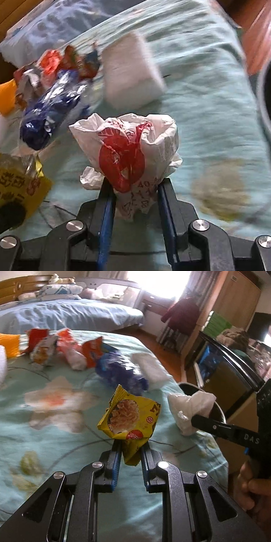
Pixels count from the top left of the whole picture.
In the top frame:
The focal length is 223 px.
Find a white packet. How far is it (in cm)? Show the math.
Pixel: (130, 70)
Endpoints: (103, 85), (154, 60)
Span in pixels = sqrt((154 - 103)^2 + (85 - 60)^2) = 57 px
Actual span: about 5.2 cm
Distance = focal length * actual span / span in pixels = 223 * 5.2 / 57 = 20.3 cm
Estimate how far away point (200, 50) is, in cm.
19.7
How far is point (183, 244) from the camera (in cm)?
7.2
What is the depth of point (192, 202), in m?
0.12
